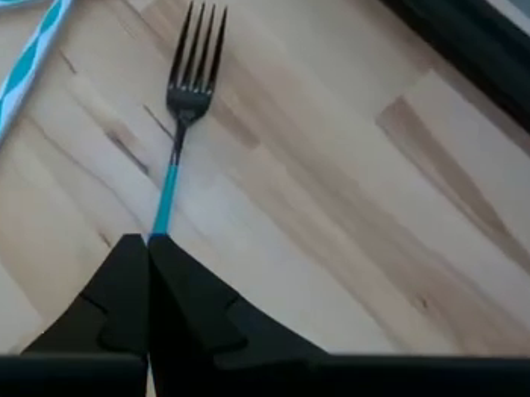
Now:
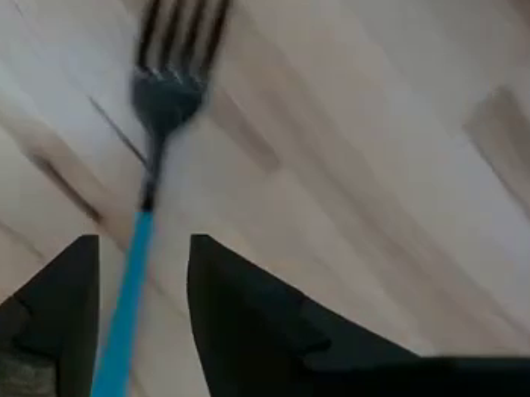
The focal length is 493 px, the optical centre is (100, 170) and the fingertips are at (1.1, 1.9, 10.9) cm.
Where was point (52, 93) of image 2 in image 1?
[122, 102]
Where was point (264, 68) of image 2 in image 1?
[244, 87]
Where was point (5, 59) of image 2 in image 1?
[96, 84]
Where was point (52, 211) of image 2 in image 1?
[120, 167]
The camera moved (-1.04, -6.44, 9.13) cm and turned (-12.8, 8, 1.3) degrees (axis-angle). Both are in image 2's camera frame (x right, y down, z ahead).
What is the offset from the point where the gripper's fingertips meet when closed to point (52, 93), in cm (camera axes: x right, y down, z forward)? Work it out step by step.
Match in image 1: (122, 102)
Lens distortion: small
Without the rotation = (122, 102) rotated by (12.8, -8, -1.3) degrees = (49, -16)
Shift in y = -16 - 93 = -109 px
Pixels from centre = -16 - 170 = -186 px
Depth = (focal length · move down - pixels from centre · move ahead) / shift = (493 · (-6.44) - (-186) · 9.13) / (-109) = (-3174.92 - (-1698.18)) / (-109) = -1476.74 / (-109) = 13.5 cm
Right of the camera = (x - centre x) · depth / focal length = (52 - 100) · 13.5 / 493 = -1.3 cm
Down from the camera = (y - centre y) · depth / focal length = (93 - 170) · 13.5 / 493 = -2.1 cm
Offset = (right, down, depth) - fingertips = (-1.3, -2.1, 13.5) - (1.1, 1.9, 10.9) = (-2.4, -4.0, 2.6) cm
Would the fingertips close on that exact spot? no
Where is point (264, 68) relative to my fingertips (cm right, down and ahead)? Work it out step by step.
Match in image 1: (244, 87)
Lens distortion: small
Without the rotation = (244, 87) rotated by (12.8, -8, -1.3) degrees = (175, -31)
Shift in y = -31 - 68 = -99 px
Pixels from centre = -31 - 170 = -201 px
Depth = (focal length · move down - pixels from centre · move ahead) / shift = (493 · (-6.44) - (-201) · 9.13) / (-99) = (-3174.92 - (-1835.13)) / (-99) = -1339.79 / (-99) = 13.5 cm
Right of the camera = (x - centre x) · depth / focal length = (264 - 100) · 13.5 / 493 = 4.5 cm
Down from the camera = (y - centre y) · depth / focal length = (68 - 170) · 13.5 / 493 = -2.8 cm
Offset = (right, down, depth) - fingertips = (4.5, -2.8, 13.5) - (1.1, 1.9, 10.9) = (3.4, -4.7, 2.6) cm
Would the fingertips close on that exact spot? no
